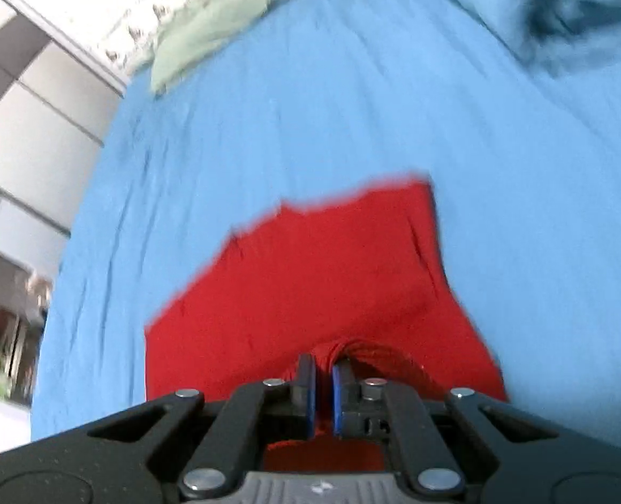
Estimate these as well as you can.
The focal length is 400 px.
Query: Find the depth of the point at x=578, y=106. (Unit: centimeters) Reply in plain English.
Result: 37.0 centimetres.
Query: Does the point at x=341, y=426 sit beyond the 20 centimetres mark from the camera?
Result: No
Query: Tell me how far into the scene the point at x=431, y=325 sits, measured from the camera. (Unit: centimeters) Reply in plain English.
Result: 34.6 centimetres from the camera.
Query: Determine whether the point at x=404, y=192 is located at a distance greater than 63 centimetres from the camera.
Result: No
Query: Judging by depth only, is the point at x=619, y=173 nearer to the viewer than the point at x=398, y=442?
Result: No
